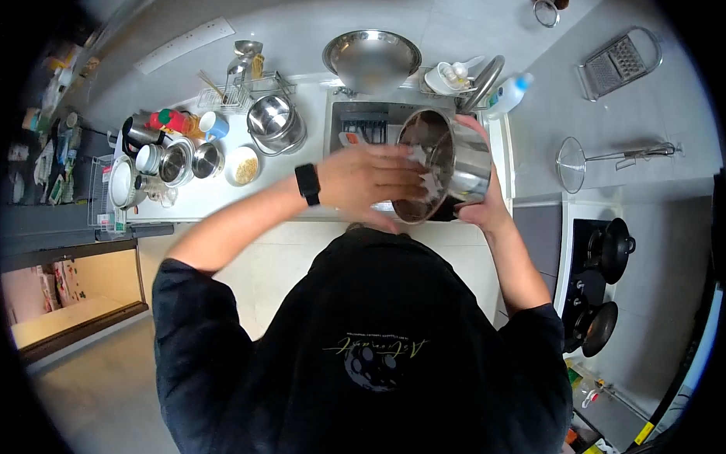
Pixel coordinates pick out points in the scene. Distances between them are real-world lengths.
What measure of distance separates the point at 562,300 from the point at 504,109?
885 mm

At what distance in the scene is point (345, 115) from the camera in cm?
85.6

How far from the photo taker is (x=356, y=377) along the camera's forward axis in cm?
20.5

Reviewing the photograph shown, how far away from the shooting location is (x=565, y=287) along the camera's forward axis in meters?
0.785

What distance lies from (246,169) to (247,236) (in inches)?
22.11

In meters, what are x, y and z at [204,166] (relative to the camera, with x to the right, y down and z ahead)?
(-0.589, -0.227, 0.726)

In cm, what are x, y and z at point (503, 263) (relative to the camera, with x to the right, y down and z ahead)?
(22.1, 5.7, 32.7)

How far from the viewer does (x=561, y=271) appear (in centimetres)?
80.3

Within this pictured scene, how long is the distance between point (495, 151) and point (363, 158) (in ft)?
2.429

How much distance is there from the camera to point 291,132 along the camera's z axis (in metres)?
0.691

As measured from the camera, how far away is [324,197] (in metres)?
0.316

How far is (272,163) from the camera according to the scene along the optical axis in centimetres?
78.5

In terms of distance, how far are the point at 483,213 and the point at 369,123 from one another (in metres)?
0.829

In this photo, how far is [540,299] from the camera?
1.014ft

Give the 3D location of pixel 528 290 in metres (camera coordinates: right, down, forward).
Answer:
(0.270, 0.103, 0.313)

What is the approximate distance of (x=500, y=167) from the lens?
0.788 m
